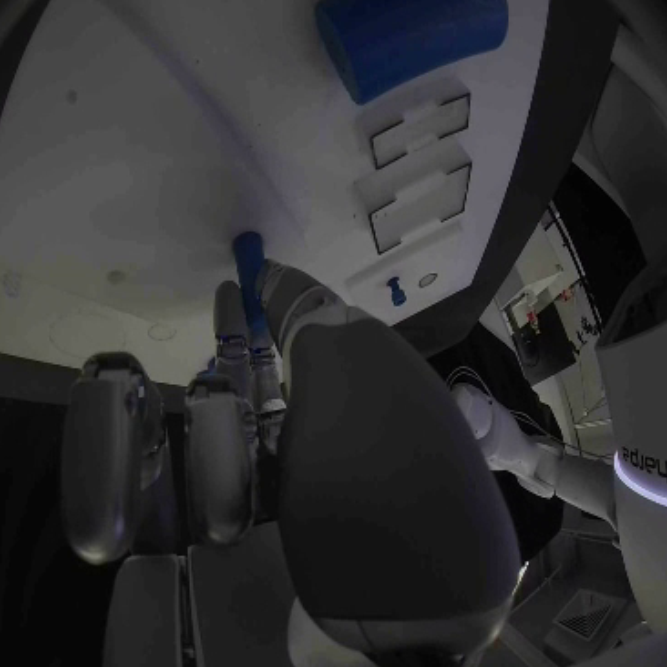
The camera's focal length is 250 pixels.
Which sits closer to the camera, the point at column 243, row 135 or the point at column 387, row 161, in this frame? Use a full sentence. Answer: Comparing how far the point at column 243, row 135 and the point at column 387, row 161 are from the camera, the nearer is the point at column 243, row 135.
Which sits closer to the camera, the point at column 328, row 99 or the point at column 332, row 257, in this frame? Use a full sentence. Answer: Comparing how far the point at column 328, row 99 and the point at column 332, row 257 are from the camera, the nearer is the point at column 328, row 99.
Which sits closer to the camera, the point at column 396, row 124 or the point at column 461, row 223, in this frame? Use a full sentence. Answer: Comparing how far the point at column 396, row 124 and the point at column 461, row 223 are from the camera, the nearer is the point at column 396, row 124.
Let me know the depth of the thin blue peg at pixel column 250, row 279. Use a full sentence. Answer: Seen from the camera, the thin blue peg at pixel column 250, row 279 lies at a depth of 4.9 inches.
